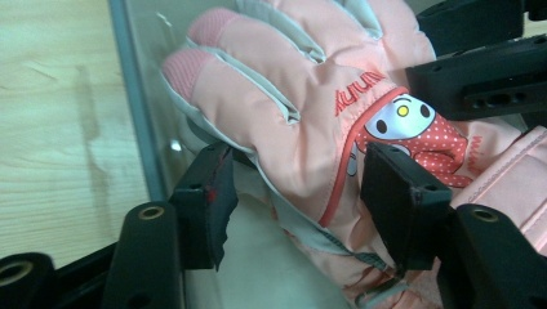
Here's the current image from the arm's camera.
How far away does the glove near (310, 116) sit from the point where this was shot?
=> 10.0 cm
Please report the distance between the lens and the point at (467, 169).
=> 10.3 cm
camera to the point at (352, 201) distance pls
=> 10.1 cm
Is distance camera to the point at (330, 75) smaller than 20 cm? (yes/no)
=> Yes
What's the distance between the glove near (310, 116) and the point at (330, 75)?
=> 1.7 cm
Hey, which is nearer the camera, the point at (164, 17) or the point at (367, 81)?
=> The point at (367, 81)
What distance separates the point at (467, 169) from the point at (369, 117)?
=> 4.3 cm
